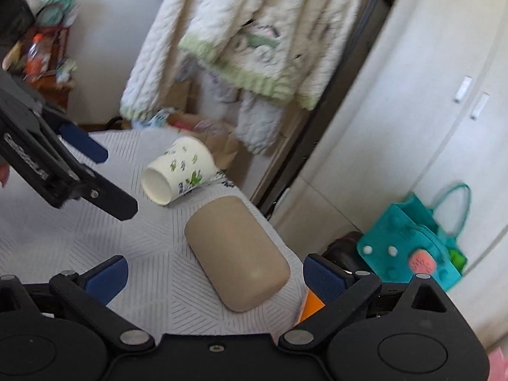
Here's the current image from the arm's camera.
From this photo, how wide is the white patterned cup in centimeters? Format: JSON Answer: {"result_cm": 5.8}
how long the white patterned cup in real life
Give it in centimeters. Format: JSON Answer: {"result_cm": 10.1}
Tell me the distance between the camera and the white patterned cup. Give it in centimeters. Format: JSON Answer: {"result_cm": 34.6}
